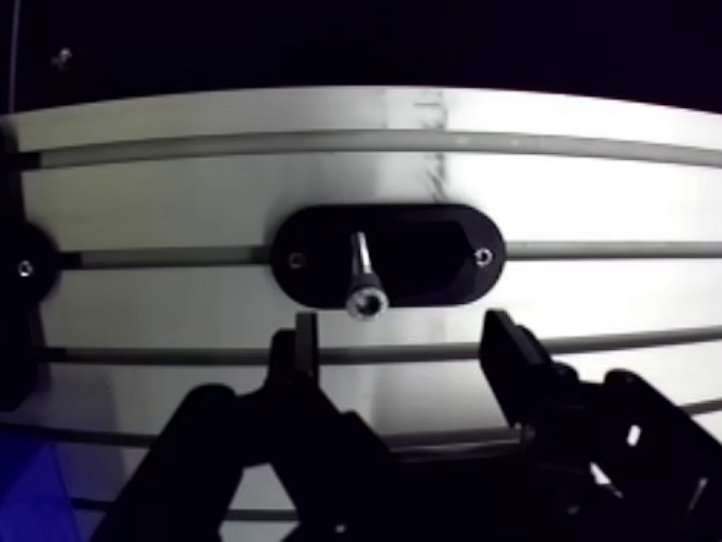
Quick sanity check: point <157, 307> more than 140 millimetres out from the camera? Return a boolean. true
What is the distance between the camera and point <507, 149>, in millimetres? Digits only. 246
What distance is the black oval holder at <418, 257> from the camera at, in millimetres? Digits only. 240
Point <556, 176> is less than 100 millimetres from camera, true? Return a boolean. false
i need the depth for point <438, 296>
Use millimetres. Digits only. 245
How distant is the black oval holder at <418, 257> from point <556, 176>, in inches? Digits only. 3.1
